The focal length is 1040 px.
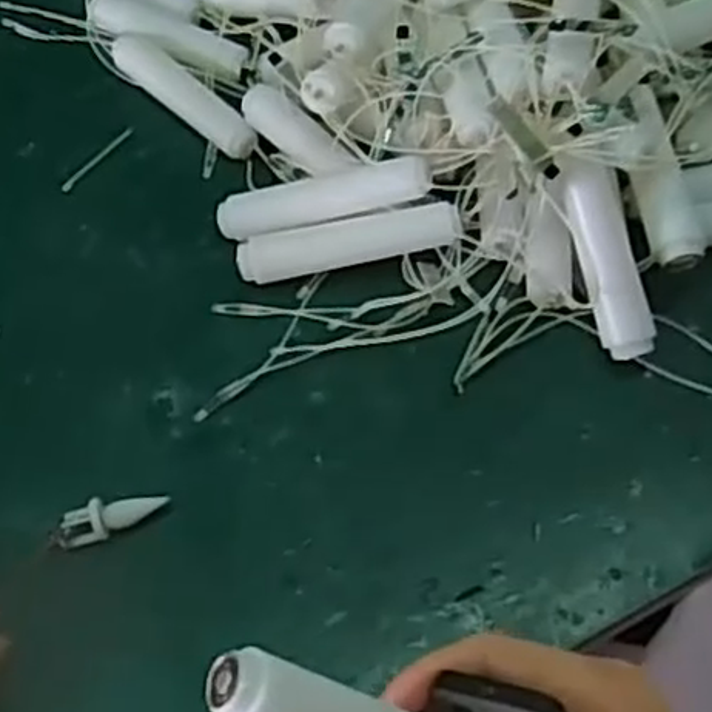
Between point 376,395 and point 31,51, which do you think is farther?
point 31,51

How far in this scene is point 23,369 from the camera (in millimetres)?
413

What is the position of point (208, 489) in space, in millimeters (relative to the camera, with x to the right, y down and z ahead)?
(-54, 48, 377)

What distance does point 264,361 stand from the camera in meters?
0.407

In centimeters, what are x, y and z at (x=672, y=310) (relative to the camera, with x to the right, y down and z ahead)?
(12.2, -1.8, 41.2)

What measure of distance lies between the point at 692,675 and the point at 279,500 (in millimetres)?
590

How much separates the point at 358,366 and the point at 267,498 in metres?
0.064

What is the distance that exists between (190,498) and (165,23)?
238 millimetres

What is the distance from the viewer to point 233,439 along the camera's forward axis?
0.390 m

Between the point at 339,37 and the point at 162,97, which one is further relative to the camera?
the point at 162,97

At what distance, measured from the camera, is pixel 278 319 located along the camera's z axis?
418 millimetres

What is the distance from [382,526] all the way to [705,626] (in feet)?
1.794

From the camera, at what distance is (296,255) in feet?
1.365

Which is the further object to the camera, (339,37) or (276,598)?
(339,37)

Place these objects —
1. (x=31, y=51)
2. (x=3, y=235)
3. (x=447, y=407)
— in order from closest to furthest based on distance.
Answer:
1. (x=447, y=407)
2. (x=3, y=235)
3. (x=31, y=51)

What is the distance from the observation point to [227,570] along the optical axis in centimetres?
36.2

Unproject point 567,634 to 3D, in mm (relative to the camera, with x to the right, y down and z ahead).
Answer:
(69, 91, 351)

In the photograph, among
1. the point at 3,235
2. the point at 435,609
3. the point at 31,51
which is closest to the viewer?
the point at 435,609

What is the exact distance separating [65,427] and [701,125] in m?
0.277

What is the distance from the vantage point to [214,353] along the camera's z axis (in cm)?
41.2

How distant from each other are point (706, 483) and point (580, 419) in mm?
48

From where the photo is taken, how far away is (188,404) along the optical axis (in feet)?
1.314

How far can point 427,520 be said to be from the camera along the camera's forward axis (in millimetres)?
376
